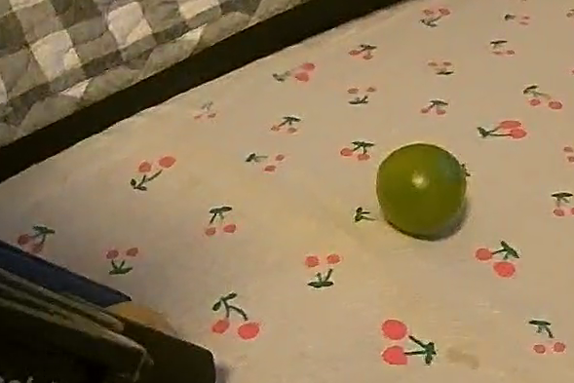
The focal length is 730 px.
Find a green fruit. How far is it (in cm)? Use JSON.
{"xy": [423, 182], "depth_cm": 21.1}
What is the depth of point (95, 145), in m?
0.256
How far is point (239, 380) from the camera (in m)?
0.184
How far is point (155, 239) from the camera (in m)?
0.222
